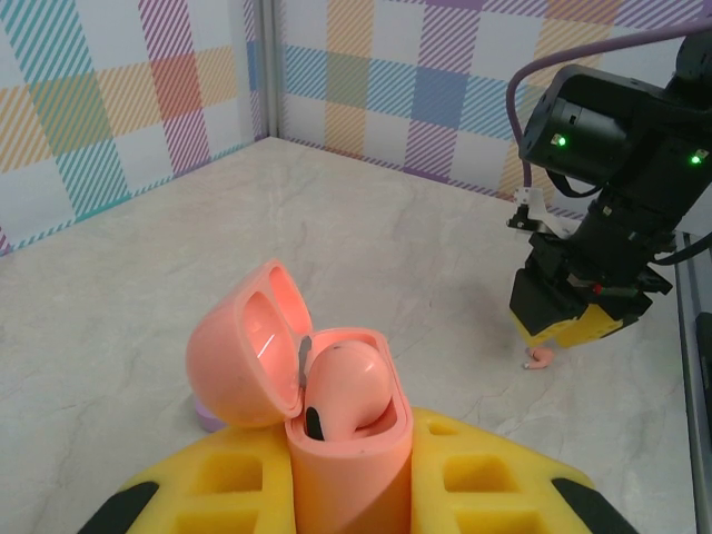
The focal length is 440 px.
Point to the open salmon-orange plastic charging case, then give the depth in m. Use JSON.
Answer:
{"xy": [247, 358], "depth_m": 0.063}

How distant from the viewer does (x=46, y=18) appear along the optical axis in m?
0.499

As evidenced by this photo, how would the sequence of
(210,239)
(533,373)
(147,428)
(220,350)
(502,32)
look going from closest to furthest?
(220,350)
(147,428)
(533,373)
(210,239)
(502,32)

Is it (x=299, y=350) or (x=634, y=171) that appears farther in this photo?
(x=634, y=171)

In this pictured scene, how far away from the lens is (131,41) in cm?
59.6

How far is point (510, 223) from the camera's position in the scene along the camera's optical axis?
1.378 feet

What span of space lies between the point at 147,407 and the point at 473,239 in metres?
0.433

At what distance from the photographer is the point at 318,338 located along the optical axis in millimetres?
96

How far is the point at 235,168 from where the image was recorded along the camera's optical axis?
73.5cm

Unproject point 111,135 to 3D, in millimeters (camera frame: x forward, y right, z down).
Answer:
(613, -337, -189)

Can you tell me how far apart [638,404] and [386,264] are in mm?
287

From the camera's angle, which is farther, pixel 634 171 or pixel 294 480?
pixel 634 171

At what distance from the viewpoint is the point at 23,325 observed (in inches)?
16.46

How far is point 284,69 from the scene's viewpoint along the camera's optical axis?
840 millimetres

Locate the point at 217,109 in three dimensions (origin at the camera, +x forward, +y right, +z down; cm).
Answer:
(77.3, -23.5, -28.3)

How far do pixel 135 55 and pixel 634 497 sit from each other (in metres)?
0.748

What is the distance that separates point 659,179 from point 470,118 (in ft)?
1.502

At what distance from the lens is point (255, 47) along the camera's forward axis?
31.59 inches
